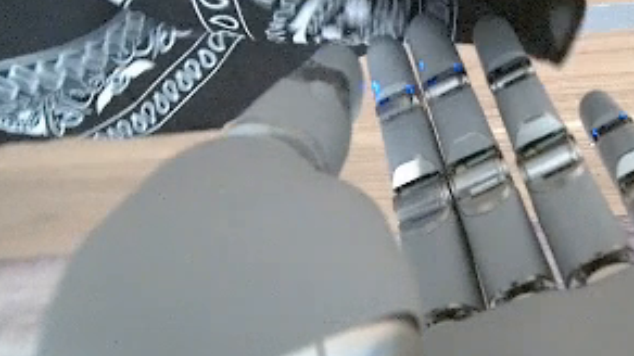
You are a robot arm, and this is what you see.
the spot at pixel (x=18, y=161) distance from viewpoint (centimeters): 42
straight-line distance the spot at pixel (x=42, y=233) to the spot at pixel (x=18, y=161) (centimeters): 14
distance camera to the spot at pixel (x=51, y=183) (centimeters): 44
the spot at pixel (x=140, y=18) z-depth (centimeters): 24
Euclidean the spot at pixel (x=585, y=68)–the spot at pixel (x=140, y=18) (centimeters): 23
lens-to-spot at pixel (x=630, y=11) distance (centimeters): 22
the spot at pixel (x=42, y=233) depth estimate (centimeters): 54
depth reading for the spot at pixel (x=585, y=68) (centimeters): 26
